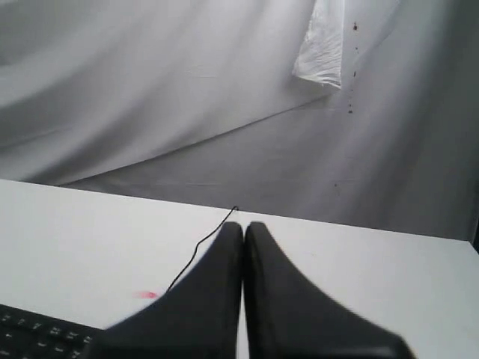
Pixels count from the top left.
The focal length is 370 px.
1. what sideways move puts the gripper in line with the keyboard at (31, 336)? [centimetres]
20.6cm left.
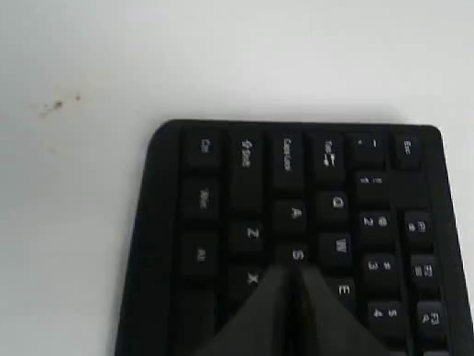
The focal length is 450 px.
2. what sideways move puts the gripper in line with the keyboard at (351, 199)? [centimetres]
2.9cm right.
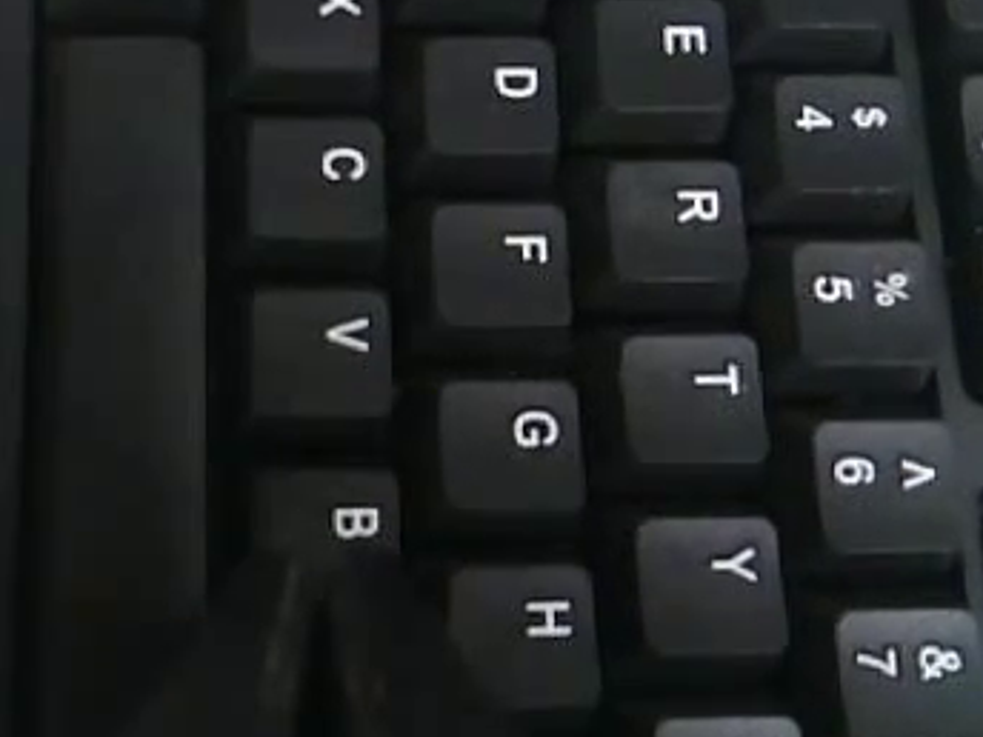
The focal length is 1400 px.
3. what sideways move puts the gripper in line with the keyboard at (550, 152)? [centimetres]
2.6cm right.
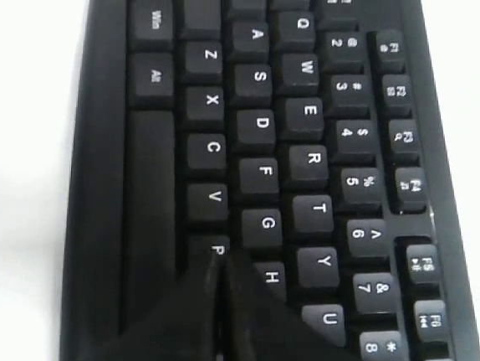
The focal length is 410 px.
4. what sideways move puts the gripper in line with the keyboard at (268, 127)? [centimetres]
1.9cm right.
